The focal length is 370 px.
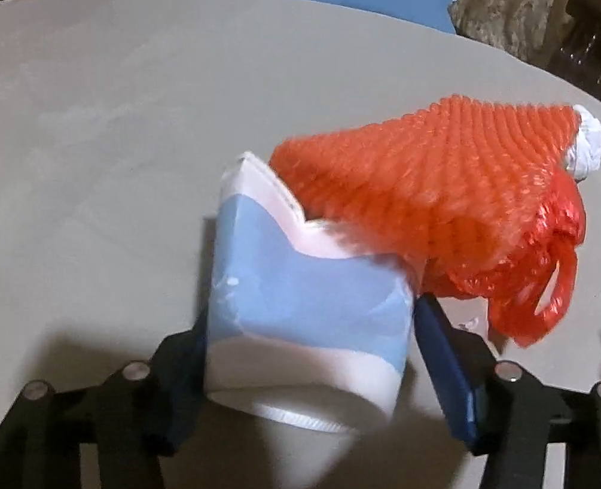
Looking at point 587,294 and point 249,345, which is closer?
point 249,345

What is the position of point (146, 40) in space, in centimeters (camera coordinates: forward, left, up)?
(24.6, 12.8, 16.0)

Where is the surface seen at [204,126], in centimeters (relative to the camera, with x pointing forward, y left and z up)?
(18.8, 5.3, 6.3)

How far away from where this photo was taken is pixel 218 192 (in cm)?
16.3

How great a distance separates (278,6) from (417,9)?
18.8cm

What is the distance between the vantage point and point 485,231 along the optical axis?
0.299 feet

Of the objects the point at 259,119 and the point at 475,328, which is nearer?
the point at 475,328

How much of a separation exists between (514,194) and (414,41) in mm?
260

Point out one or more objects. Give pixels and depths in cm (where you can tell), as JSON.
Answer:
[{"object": "orange foam net sleeve", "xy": [427, 183]}, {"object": "crushed blue-and-white paper cup", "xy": [303, 297], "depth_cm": 9.8}, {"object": "crumpled red plastic bag", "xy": [547, 273], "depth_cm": 11.8}, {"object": "grey table", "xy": [52, 153], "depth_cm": 16.6}]

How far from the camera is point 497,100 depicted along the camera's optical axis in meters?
0.248

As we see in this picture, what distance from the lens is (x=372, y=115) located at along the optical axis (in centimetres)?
21.0

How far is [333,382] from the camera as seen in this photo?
0.272 feet

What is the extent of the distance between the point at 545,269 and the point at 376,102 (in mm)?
151

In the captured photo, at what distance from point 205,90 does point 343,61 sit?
0.107m

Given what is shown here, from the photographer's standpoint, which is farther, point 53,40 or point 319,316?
point 53,40

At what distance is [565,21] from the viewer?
4.153 ft

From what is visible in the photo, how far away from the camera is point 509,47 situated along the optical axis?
1592 mm

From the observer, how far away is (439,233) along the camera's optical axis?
0.098 m
